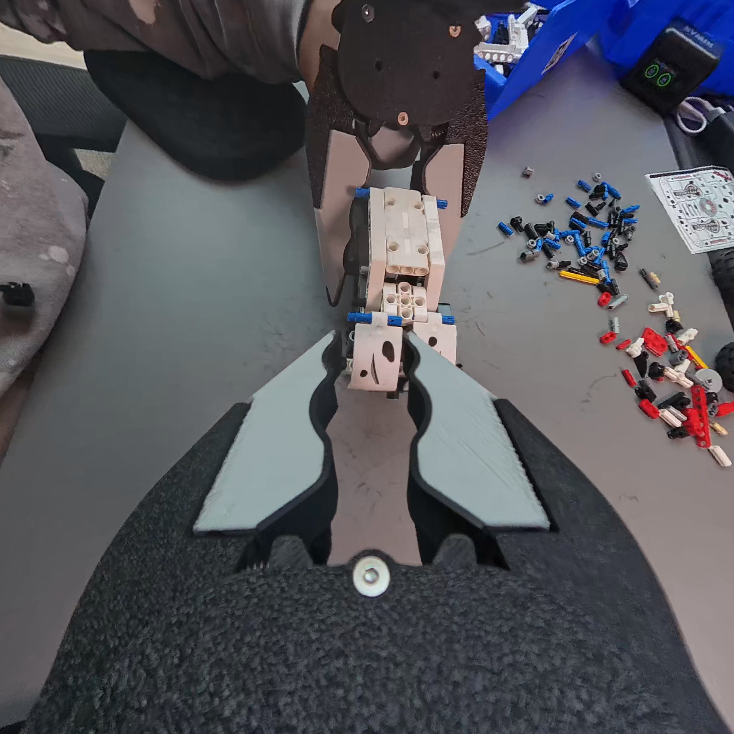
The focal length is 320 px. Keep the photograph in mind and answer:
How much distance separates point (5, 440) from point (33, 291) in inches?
3.49

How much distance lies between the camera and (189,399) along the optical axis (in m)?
0.216

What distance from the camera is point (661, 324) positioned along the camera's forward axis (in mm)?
304

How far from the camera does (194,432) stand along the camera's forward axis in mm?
211

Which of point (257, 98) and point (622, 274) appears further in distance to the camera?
point (622, 274)

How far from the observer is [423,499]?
71 mm

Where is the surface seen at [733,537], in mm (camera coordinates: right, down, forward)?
(292, 136, 250)

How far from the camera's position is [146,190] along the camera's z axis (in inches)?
10.06

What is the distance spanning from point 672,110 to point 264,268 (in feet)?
1.805

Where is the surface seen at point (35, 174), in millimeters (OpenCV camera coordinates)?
(-194, -113, 196)

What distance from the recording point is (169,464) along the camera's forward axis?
20.3 centimetres

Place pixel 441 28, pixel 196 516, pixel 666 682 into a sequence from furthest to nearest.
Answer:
pixel 441 28, pixel 196 516, pixel 666 682

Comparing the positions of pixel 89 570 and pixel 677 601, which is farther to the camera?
pixel 677 601

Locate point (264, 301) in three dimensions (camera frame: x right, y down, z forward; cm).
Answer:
(-7.6, -4.9, 24.6)

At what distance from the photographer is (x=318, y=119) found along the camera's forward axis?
0.174 meters

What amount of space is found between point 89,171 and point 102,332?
0.237m

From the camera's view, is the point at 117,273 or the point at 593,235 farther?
the point at 593,235

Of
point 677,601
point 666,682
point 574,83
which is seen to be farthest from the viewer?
point 574,83

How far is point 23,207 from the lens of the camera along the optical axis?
189mm

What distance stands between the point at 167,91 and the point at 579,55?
1.626 feet

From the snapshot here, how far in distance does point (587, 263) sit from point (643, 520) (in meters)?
0.226

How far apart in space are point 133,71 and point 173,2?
0.062m

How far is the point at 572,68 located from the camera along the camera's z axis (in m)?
0.403
